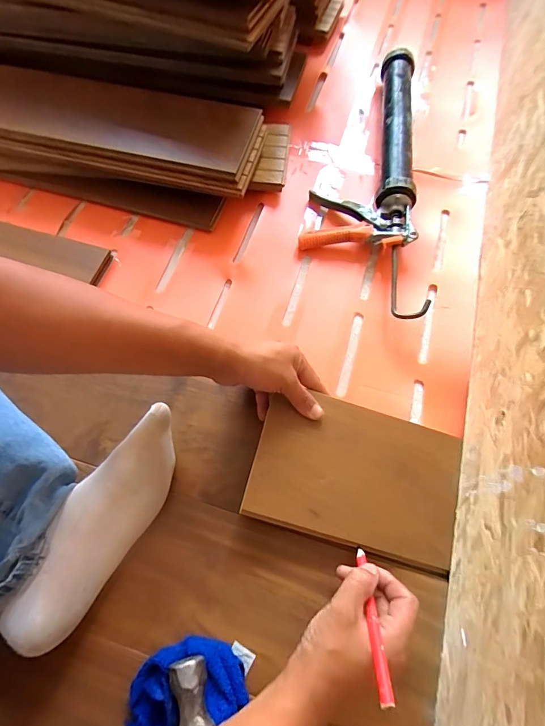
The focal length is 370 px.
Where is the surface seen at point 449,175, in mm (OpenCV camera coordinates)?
(304, -322, 640)

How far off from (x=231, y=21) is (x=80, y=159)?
302mm

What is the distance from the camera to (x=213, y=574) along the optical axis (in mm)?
406

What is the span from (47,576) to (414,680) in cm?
36.7

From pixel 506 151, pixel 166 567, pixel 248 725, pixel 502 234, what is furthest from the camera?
pixel 506 151

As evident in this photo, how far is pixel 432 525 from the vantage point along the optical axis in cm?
41.6

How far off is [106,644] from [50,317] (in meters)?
0.335

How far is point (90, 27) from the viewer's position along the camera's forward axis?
62.6 cm

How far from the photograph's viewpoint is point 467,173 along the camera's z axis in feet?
2.067

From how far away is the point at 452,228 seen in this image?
60.6 centimetres

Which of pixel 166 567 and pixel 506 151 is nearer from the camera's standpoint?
pixel 166 567

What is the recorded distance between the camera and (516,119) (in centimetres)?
55.7

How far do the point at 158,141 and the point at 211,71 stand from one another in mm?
216

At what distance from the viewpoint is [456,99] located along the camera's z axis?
0.741 m

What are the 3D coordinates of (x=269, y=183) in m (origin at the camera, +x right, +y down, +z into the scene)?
(-0.005, -0.301, 0.623)

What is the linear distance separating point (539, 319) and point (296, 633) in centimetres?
40.2

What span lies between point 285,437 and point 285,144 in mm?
524

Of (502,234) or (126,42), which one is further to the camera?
(126,42)

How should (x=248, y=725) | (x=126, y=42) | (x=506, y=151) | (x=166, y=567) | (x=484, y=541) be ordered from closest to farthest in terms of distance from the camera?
(x=248, y=725) → (x=484, y=541) → (x=166, y=567) → (x=506, y=151) → (x=126, y=42)

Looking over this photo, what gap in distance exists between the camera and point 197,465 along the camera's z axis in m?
0.454

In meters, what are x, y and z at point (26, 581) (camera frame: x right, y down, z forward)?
(-0.223, 0.199, 0.338)

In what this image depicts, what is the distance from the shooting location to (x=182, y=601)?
0.396 meters

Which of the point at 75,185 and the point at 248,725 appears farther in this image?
the point at 75,185
